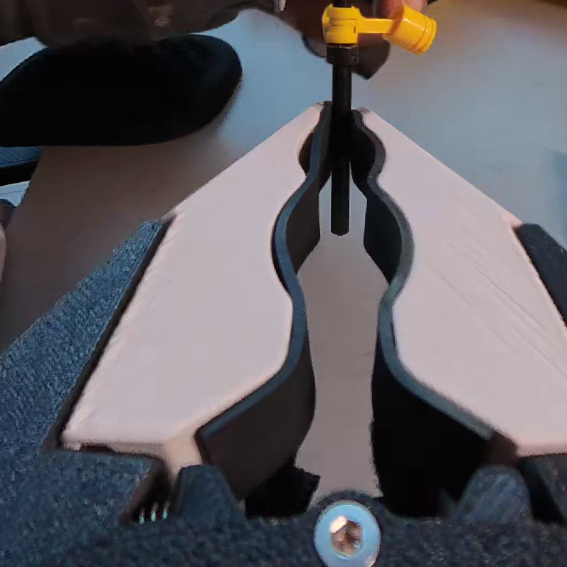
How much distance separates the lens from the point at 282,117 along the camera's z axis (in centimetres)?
37.0

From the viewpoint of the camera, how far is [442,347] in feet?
0.248

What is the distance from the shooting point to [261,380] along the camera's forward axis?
75 millimetres

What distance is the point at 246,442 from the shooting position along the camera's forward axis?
74mm

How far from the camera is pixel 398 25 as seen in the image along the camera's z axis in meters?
0.119

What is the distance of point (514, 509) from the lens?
0.199 feet

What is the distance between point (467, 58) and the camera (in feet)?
1.247

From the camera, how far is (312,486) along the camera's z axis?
216 mm

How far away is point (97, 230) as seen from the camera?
326 millimetres
